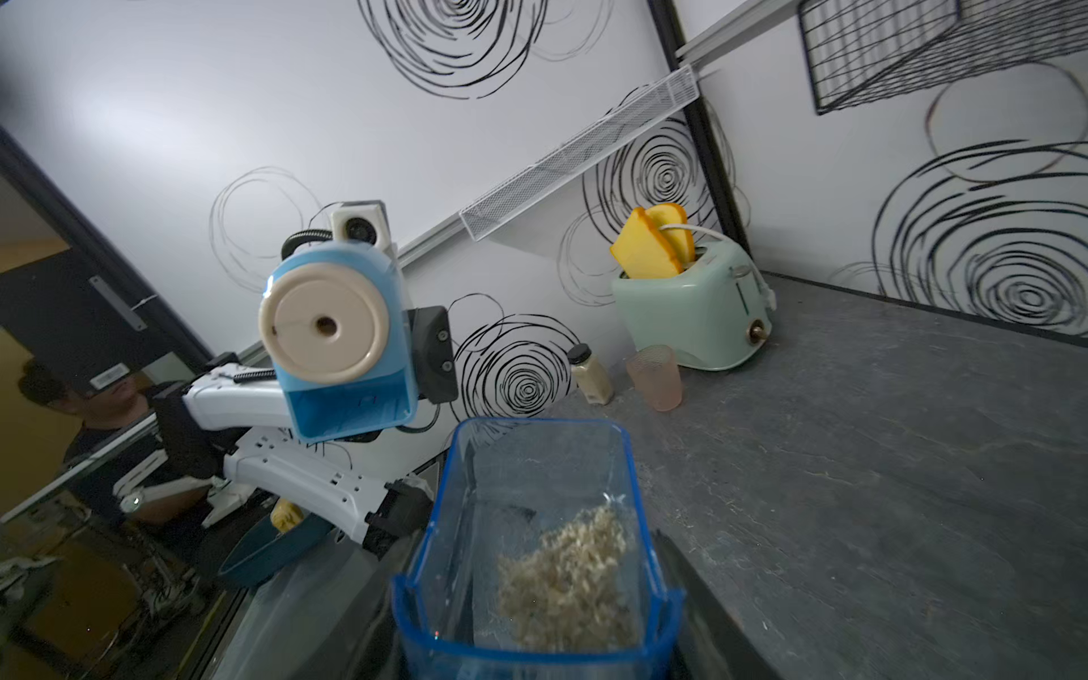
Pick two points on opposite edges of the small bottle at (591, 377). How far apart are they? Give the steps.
Real size: about 11.5 cm
Edges: (573, 347), (606, 403)
Size in pixels = sqrt((606 - 573)^2 + (403 - 347)^2) = 65 px
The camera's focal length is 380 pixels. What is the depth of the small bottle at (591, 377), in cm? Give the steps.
Depth = focal length * real size / size in pixels = 380 * 11.5 / 65 = 67.2 cm
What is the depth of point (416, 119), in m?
0.67
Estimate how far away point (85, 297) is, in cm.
70.4
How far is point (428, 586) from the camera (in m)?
0.07
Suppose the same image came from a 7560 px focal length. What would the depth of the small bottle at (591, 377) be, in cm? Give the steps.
Depth = focal length * real size / size in pixels = 7560 * 11.5 / 65 = 1337.5 cm
